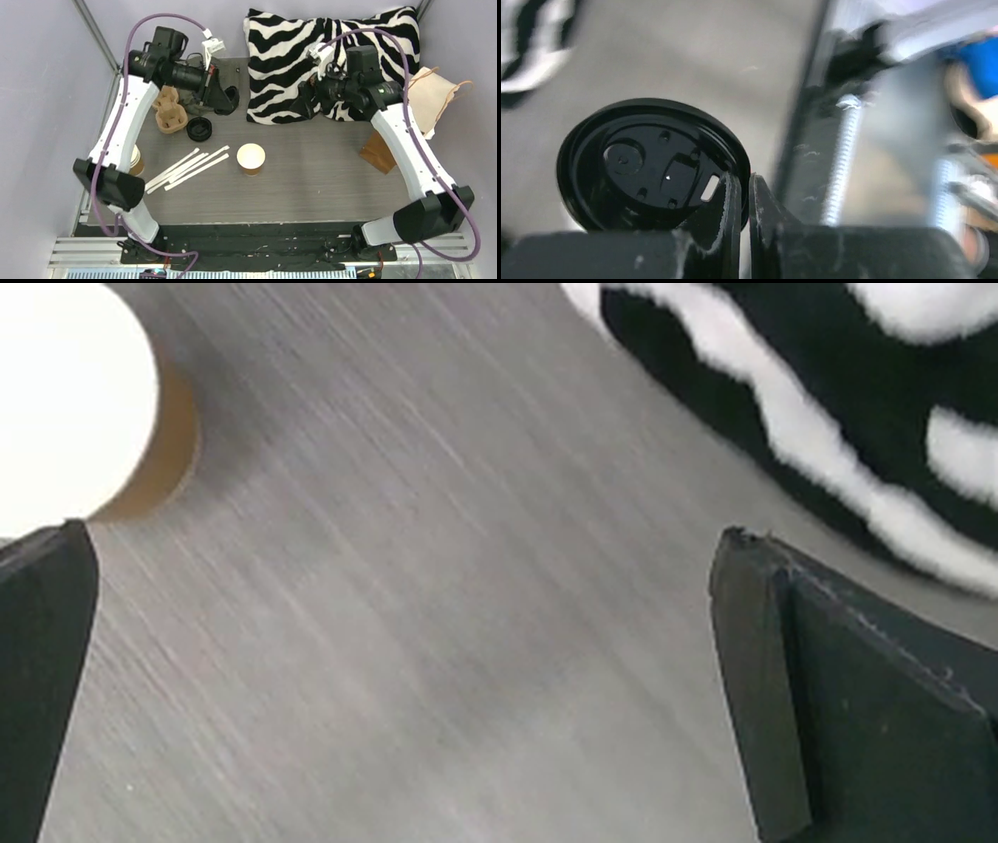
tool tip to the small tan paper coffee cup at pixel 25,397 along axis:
14.9 centimetres
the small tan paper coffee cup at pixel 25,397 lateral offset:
12.3 centimetres to the left
